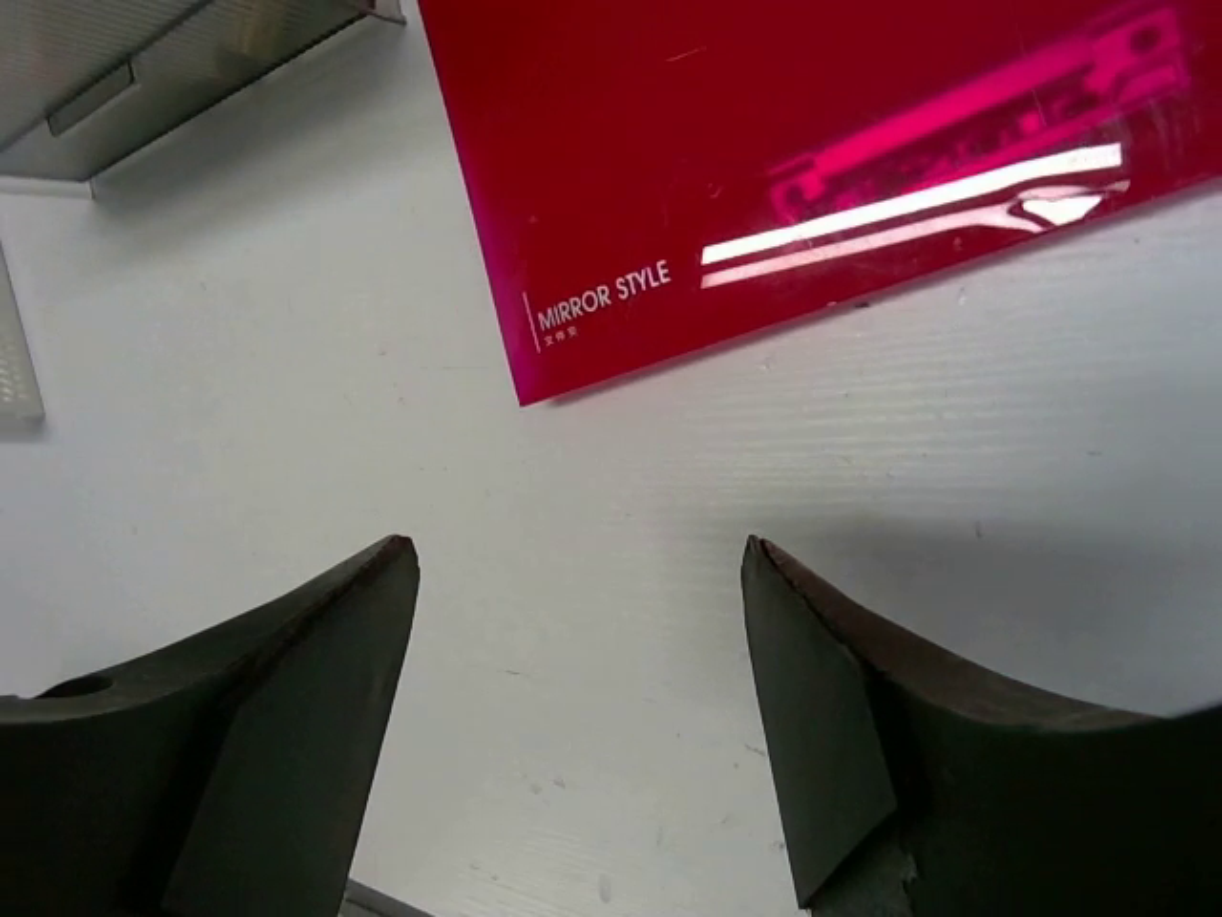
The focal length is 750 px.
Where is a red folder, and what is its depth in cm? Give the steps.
Pixel: (802, 172)
Opposite edges: (470, 202), (1146, 202)
Size in the image = 1146 - 470 = 676 px
True size: about 20.6 cm
Depth = focal length * true size / size in the image = 750 * 20.6 / 676 = 22.9 cm
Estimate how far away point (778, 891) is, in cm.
28.3
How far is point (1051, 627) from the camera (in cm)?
21.3
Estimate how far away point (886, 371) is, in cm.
22.1
